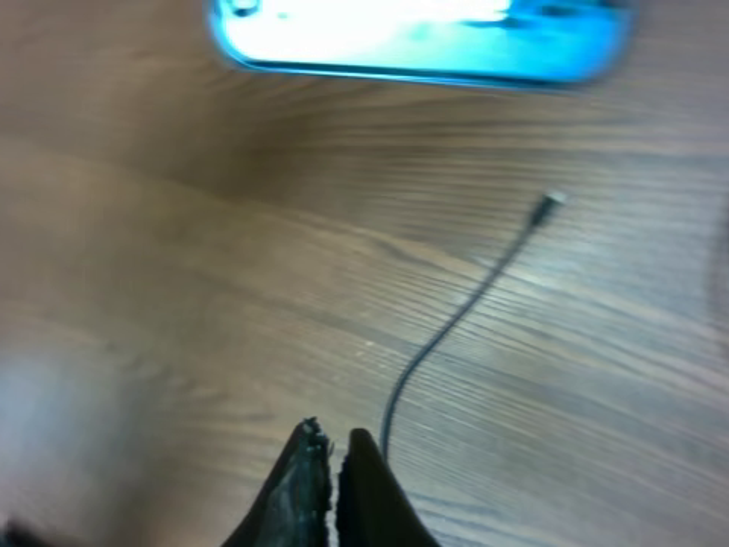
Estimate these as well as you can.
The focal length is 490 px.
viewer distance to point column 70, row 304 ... 19 inches
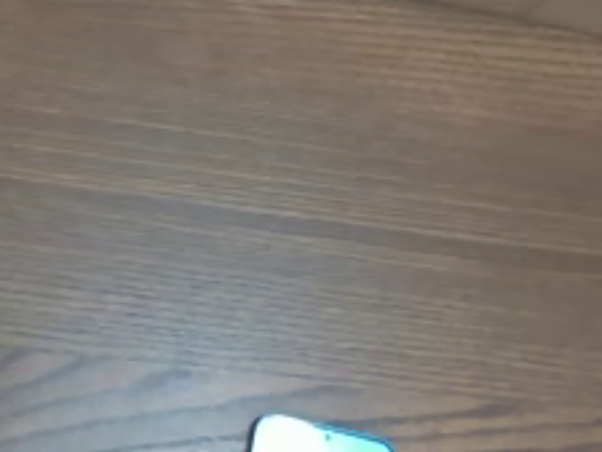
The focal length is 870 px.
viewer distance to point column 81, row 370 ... 17 inches
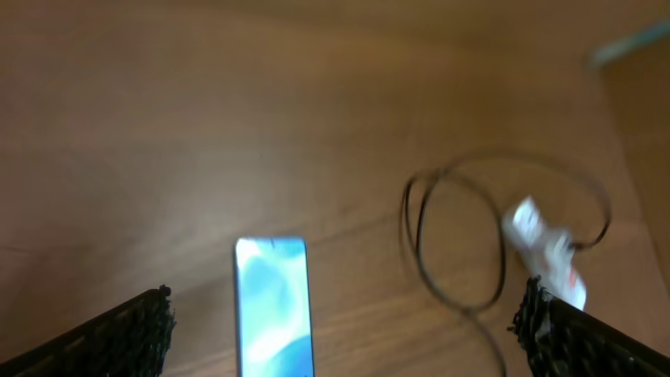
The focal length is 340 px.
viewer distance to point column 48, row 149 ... 12 inches
